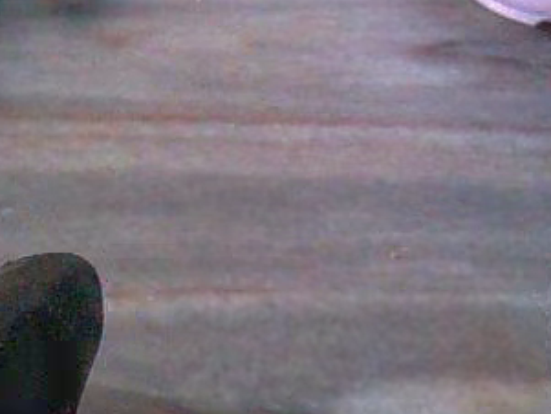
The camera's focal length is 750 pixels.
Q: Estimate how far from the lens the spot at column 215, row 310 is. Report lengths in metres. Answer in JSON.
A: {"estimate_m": 0.139}
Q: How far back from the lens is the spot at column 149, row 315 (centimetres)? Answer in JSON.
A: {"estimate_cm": 13.8}
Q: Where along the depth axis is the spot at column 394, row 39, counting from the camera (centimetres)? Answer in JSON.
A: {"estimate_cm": 21.0}
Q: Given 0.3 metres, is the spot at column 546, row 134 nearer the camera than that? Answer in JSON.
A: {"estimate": true}
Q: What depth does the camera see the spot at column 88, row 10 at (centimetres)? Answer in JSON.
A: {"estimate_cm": 22.1}
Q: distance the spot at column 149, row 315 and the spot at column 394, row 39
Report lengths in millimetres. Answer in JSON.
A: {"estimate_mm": 114}
